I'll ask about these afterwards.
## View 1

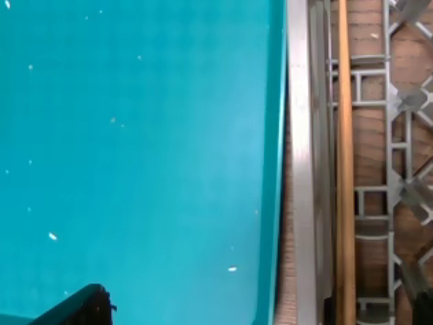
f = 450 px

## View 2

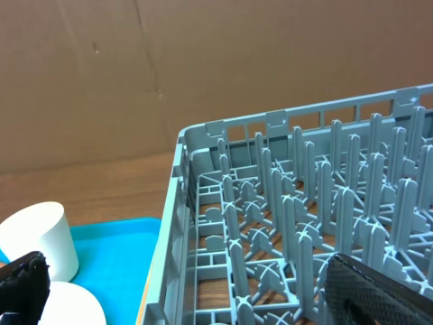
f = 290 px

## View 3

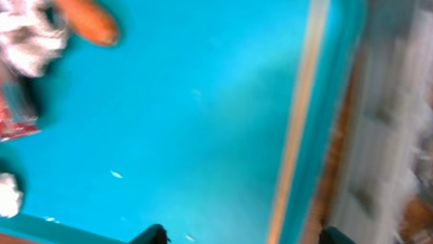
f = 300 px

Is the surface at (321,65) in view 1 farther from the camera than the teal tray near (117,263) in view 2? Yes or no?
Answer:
No
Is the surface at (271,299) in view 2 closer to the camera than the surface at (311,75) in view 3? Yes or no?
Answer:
No
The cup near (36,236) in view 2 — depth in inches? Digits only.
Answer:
11.2
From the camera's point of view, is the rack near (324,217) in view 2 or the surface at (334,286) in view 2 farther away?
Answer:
rack near (324,217) in view 2
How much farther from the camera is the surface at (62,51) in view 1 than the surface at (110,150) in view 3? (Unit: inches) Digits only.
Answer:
2.1
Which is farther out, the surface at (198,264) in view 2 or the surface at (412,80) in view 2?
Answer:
surface at (412,80) in view 2
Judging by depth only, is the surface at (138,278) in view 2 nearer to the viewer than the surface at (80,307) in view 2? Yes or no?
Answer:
No
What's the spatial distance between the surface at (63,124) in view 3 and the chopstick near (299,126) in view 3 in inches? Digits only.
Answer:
8.5
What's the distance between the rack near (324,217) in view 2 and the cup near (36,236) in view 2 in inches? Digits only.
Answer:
12.3
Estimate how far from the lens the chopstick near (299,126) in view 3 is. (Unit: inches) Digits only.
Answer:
9.6
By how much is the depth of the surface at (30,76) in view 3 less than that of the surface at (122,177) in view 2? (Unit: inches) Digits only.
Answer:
11.3
